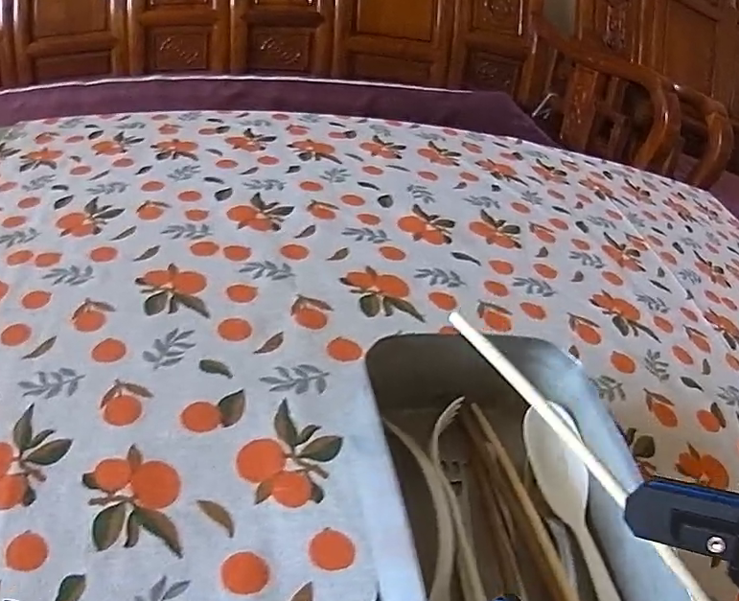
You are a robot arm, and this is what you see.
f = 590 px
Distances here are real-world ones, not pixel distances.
The distance separating the point at [568, 154] and the point at [119, 274] is roughly 62 centimeters.
The distance separating the point at [590, 437] and the point at [570, 386] is roughly 3 centimeters.
Looking through the camera, the point at [590, 437] is about 28 centimeters away.
The point at [126, 43] is at a depth of 115 centimeters.
In this image, the depth of the point at [570, 386] is roughly 30 centimeters.
